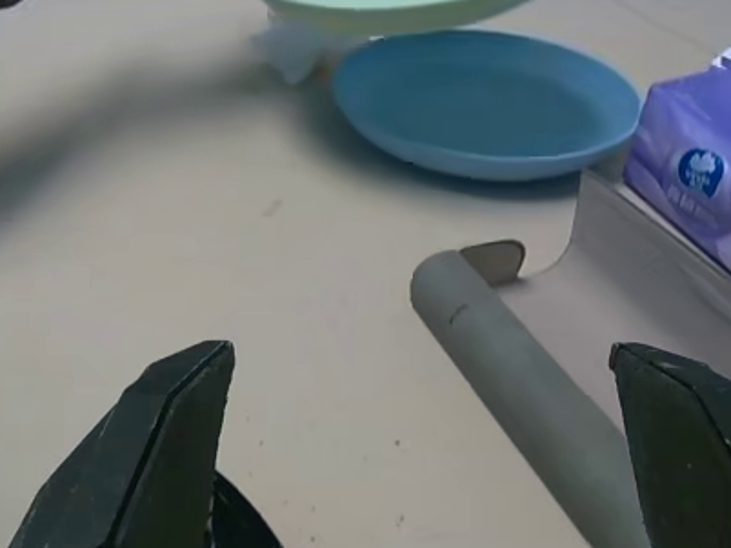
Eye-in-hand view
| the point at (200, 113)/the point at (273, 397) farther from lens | The point at (200, 113). |
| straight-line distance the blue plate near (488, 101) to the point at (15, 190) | 29 cm. |
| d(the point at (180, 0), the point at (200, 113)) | 21 cm. |
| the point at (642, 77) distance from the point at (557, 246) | 25 cm. |
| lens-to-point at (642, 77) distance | 53 cm. |
